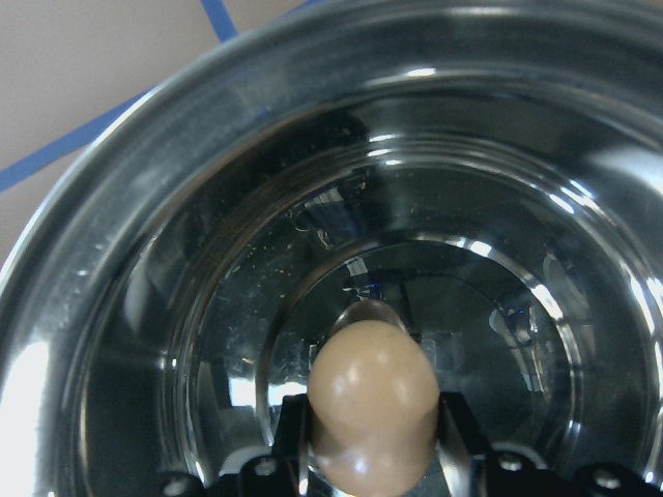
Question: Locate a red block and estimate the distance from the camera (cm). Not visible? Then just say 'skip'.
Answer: skip

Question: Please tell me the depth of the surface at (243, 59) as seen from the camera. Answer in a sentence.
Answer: The depth is 11.7 cm.

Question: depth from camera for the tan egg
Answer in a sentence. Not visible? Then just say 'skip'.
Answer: It's about 13.3 cm away.

